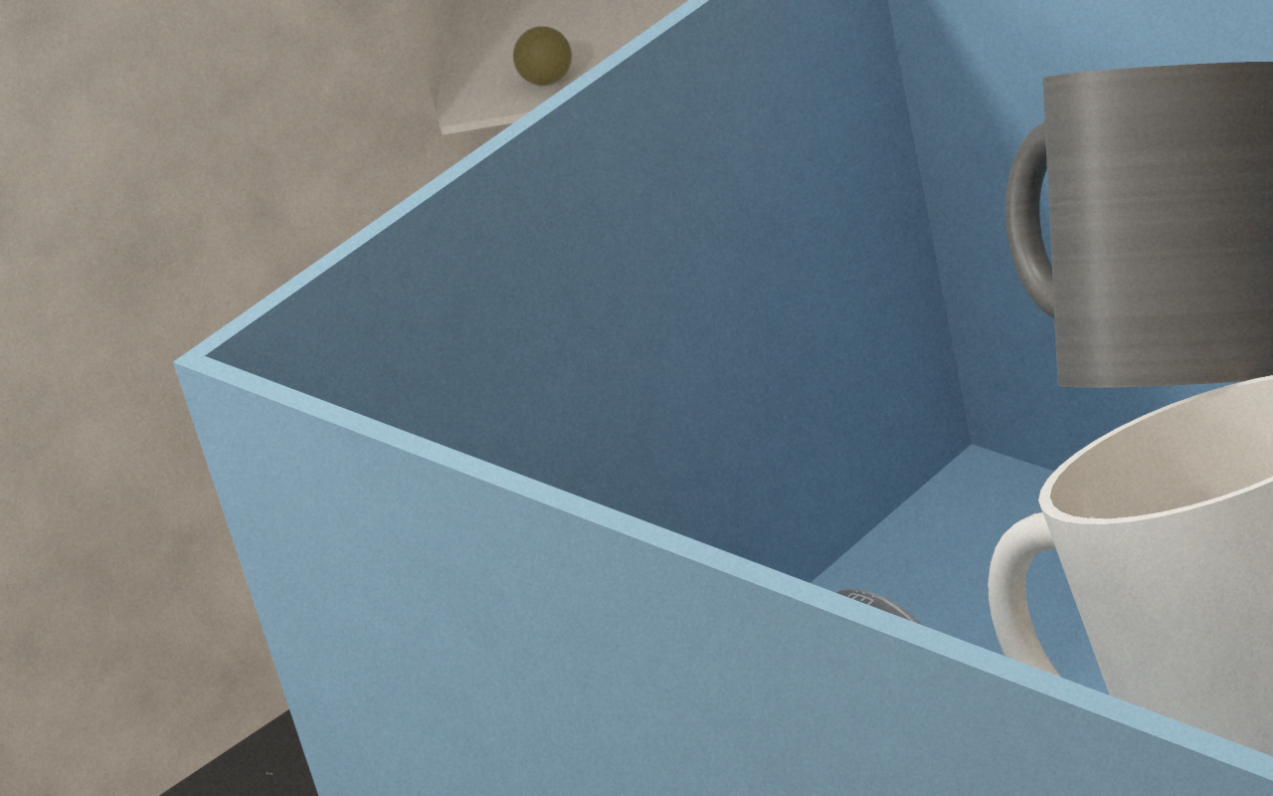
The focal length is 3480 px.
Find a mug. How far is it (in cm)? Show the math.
Pixel: (1152, 223)
Endpoints: (1139, 68), (1139, 386)
Apparent size = 386 - 68 = 318 px
Actual size ≈ 8.3 cm
Distance from the camera = focal length × actual size / apparent size = 3480 × 8.3 / 318 = 90.8 cm
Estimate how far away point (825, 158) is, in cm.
112.1
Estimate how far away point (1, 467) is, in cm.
148.7
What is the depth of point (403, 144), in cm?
157.2
